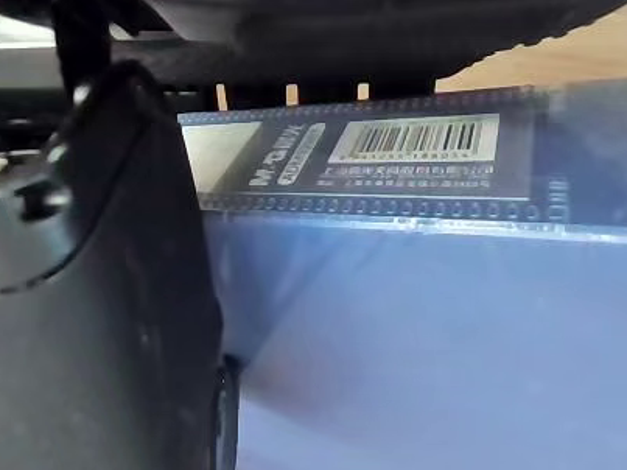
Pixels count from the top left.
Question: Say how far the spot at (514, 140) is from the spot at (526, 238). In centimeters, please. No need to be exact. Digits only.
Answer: 2

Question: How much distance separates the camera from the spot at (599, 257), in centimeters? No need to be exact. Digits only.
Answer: 7

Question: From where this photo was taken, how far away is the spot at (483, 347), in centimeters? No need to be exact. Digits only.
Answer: 8

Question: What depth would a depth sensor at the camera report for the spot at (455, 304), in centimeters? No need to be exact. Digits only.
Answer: 8

